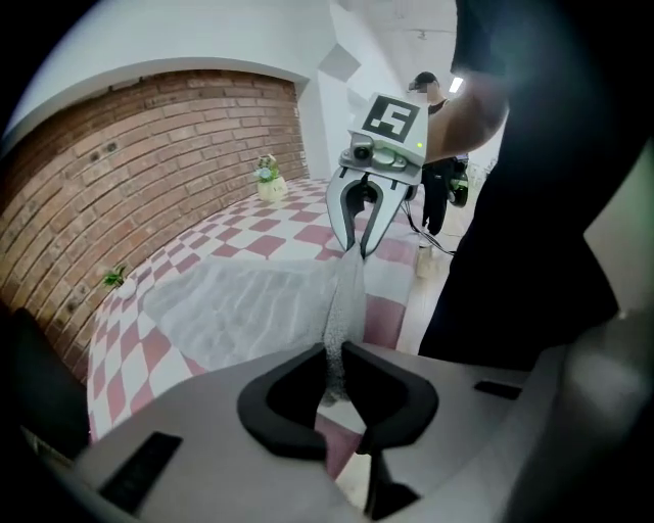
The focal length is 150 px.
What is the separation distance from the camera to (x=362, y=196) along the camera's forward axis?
21.6 centimetres

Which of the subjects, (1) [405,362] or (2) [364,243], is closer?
(1) [405,362]

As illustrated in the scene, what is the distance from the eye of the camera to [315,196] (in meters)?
0.551

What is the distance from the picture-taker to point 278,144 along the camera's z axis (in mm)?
792

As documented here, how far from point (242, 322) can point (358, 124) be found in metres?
0.265

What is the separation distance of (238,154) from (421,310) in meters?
1.489

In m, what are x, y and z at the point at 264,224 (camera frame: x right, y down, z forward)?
(-0.185, -0.114, 0.406)

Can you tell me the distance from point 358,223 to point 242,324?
0.989 feet

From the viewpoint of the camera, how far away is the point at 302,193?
24.05 inches

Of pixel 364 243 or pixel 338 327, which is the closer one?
pixel 338 327

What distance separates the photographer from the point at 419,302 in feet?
3.449

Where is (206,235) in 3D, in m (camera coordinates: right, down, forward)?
(-0.403, -0.096, 0.422)

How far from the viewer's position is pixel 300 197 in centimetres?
56.5

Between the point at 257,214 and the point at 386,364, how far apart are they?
556mm

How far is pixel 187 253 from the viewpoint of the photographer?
34.9 centimetres

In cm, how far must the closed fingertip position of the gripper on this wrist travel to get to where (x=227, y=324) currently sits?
13.7

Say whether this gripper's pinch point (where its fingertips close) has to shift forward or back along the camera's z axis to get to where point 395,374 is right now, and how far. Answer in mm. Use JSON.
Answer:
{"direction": "back", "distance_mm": 52}

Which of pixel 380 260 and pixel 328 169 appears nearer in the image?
pixel 380 260

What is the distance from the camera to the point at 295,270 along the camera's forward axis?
8.29 inches

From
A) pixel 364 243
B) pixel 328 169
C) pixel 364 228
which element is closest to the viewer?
pixel 364 243

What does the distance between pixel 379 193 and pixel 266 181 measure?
1.817 feet

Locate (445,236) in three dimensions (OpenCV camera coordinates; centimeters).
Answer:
(142.5, -35.3, 164.9)

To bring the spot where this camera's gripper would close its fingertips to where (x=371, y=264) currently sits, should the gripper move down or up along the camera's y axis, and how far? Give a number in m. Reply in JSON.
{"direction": "up", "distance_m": 0.055}

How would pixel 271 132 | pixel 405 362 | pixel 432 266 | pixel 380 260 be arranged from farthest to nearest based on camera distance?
pixel 432 266, pixel 271 132, pixel 380 260, pixel 405 362

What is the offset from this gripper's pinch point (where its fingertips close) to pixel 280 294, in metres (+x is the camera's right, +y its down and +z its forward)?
(-0.068, -0.017, 0.070)

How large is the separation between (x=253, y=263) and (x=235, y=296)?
0.084 m

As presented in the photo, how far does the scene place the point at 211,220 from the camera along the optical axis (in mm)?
545
